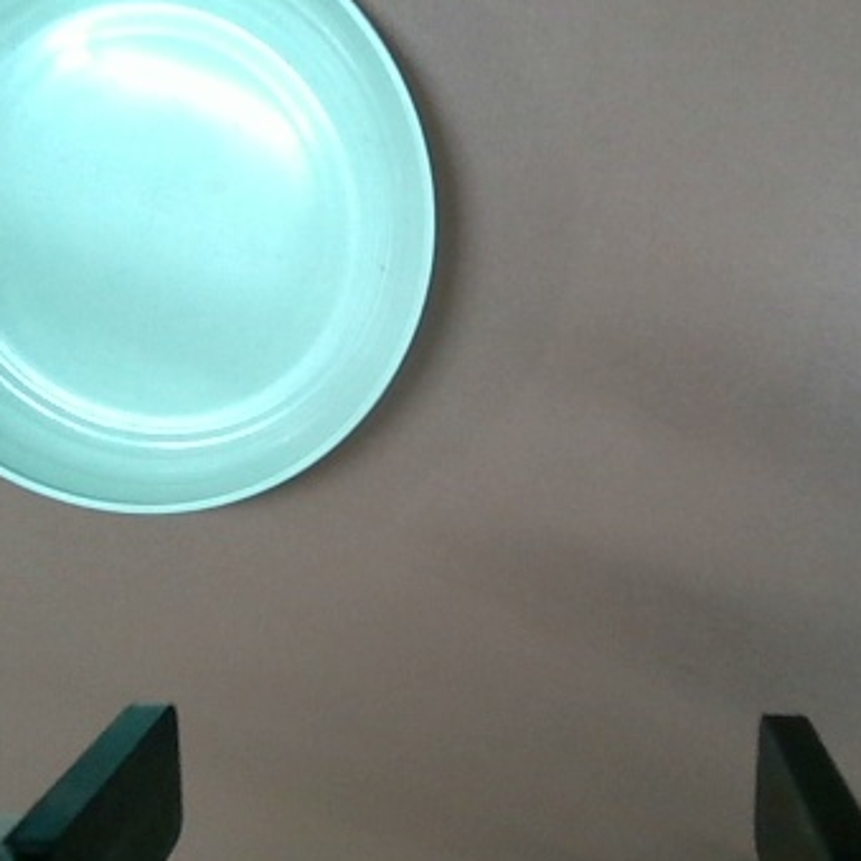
How much should the hand move in the plane normal to the approach direction to point right at the mint-green plate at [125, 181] in cm?
Shift it 12.7 cm left and 12.0 cm up.
The mint-green plate: still ahead of the fingertips after they advance 34 cm in the direction they face? Return a boolean.
False
